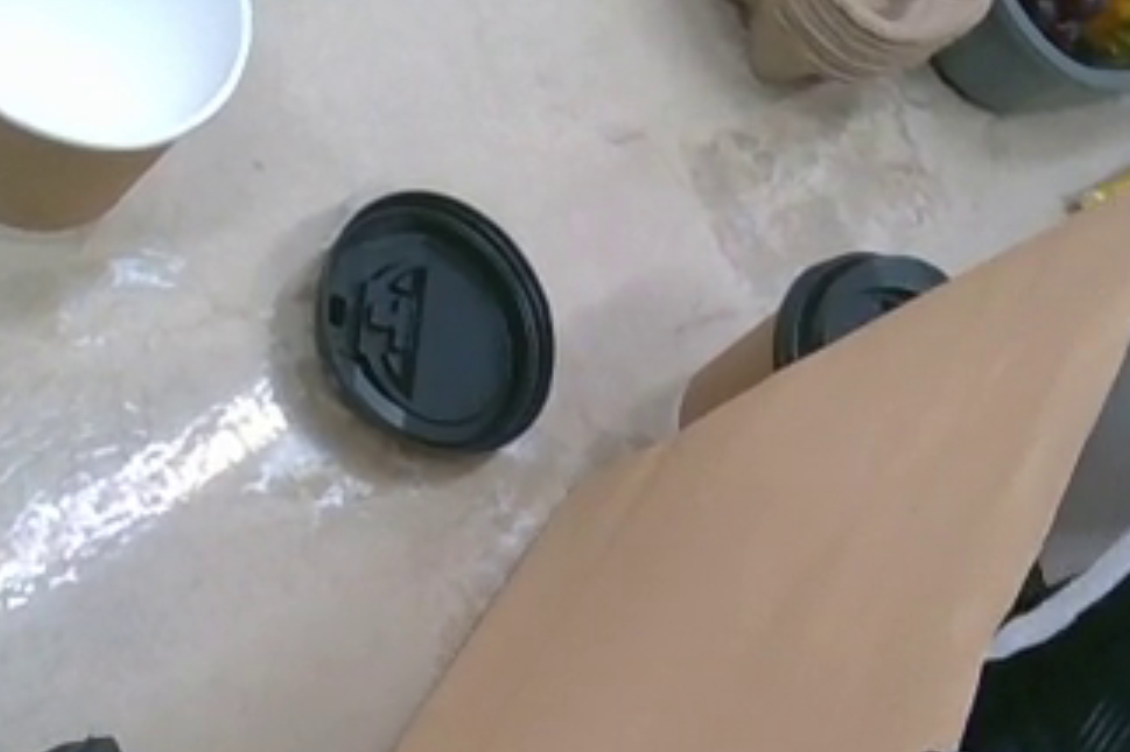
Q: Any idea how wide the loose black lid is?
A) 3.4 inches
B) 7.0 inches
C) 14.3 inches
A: A
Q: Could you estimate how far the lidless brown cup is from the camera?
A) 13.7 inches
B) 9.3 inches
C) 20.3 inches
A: A
